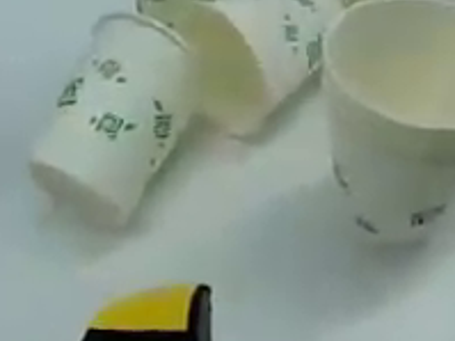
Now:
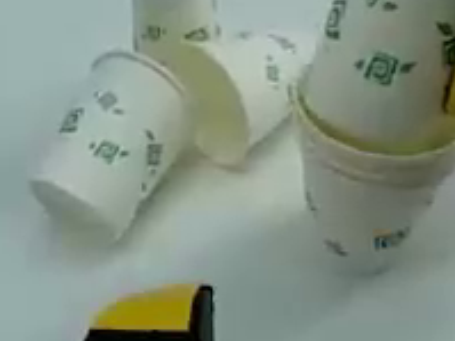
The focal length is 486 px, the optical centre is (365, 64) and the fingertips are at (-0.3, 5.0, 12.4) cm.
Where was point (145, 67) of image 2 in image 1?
[149, 29]
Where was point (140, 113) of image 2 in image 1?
[145, 81]
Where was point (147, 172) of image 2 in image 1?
[155, 147]
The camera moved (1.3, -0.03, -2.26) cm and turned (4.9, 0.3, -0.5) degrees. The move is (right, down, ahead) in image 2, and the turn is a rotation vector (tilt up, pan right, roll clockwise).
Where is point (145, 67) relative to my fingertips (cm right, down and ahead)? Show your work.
In image 1: (149, 29)
Lens distortion: too large to triangulate
Depth by eye ≈ 23.7 cm
Right of the camera ≈ -11.6 cm
Down from the camera ≈ 0.1 cm
Offset = (right, down, depth) - fingertips = (-11.6, 0.1, 23.7) - (-0.3, 5.0, 12.4) = (-11.3, -4.9, 11.3) cm
Is that point where the fingertips would close? no
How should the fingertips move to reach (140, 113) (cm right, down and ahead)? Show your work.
In image 1: (145, 81)
Lens distortion: too large to triangulate
Depth by eye ≈ 22.2 cm
Right of the camera ≈ -11.2 cm
Down from the camera ≈ 2.4 cm
Offset = (right, down, depth) - fingertips = (-11.2, 2.4, 22.2) - (-0.3, 5.0, 12.4) = (-10.9, -2.6, 9.8) cm
Is that point where the fingertips would close? no
